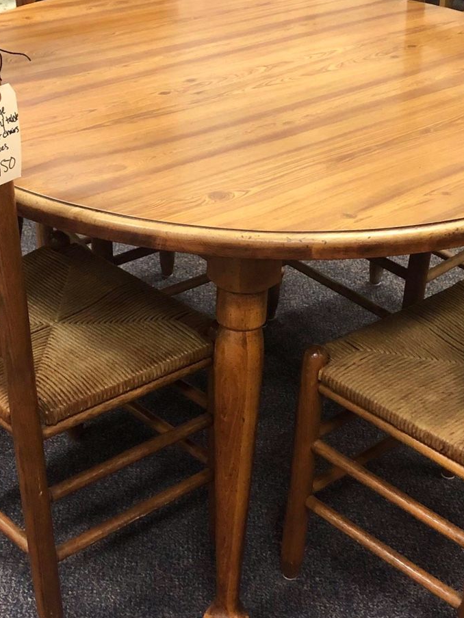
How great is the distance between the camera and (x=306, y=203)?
123cm

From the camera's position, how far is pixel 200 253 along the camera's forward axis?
3.82 ft

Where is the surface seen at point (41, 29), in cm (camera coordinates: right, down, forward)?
(-37, -55, 182)

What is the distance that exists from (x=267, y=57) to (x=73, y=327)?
64cm

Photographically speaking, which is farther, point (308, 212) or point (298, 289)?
point (298, 289)

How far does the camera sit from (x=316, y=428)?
154 centimetres

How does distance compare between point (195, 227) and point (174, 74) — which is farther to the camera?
point (174, 74)

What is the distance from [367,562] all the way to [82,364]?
66 centimetres

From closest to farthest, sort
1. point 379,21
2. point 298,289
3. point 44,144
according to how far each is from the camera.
point 44,144, point 379,21, point 298,289

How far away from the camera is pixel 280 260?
1274 mm

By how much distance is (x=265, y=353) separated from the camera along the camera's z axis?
2265mm

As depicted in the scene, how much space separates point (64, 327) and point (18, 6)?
2.85 ft

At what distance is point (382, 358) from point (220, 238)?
44 centimetres

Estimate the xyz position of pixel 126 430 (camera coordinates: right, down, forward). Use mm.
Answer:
(-218, 251, 2008)

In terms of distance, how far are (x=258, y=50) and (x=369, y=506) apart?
90 centimetres

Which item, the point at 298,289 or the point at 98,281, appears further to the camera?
the point at 298,289

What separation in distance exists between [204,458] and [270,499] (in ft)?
0.85

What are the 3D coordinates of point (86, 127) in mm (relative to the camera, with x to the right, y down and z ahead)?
(-220, -276, 1424)

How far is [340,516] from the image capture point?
5.15 feet

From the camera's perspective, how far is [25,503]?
141 cm

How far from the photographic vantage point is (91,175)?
4.20 feet

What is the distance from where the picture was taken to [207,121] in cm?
146

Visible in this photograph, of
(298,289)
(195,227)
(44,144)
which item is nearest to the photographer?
(195,227)
